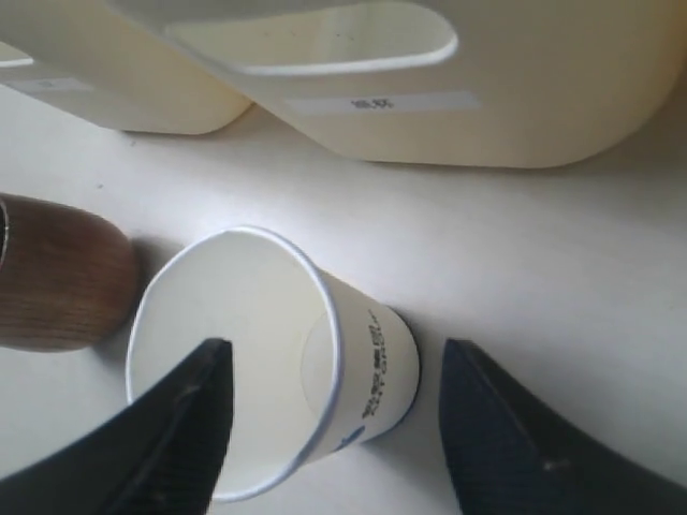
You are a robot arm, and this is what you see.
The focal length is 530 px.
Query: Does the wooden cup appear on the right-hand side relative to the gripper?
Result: No.
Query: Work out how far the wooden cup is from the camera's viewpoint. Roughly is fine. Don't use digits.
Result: Twenty-four centimetres.
